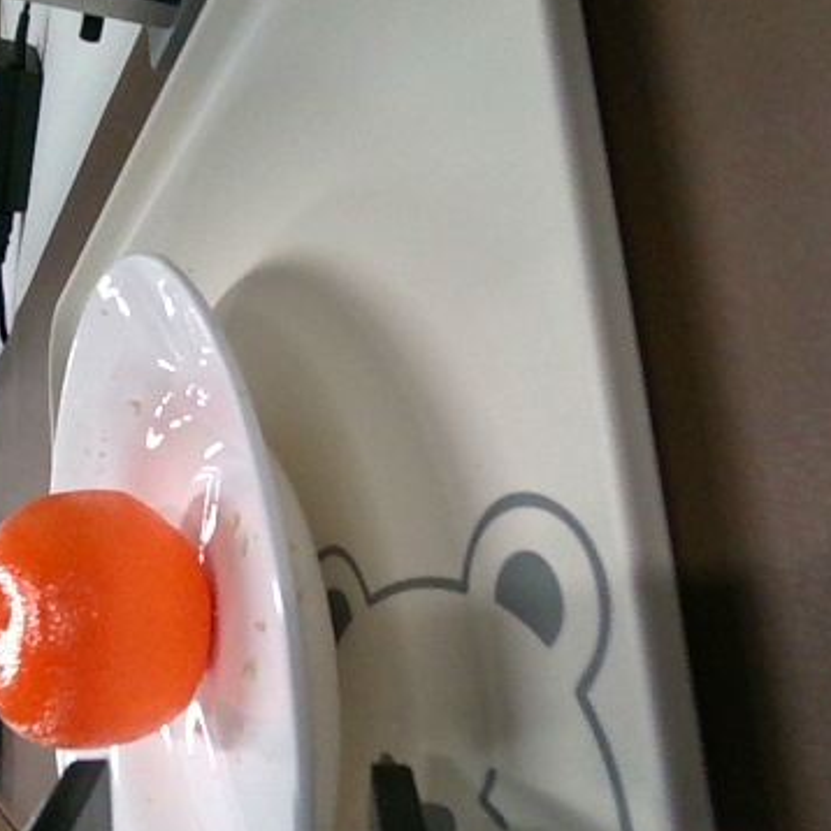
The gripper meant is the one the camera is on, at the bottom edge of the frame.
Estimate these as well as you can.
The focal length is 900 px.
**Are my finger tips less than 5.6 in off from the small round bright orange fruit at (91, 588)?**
Yep.

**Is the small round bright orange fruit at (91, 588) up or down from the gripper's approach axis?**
Up.

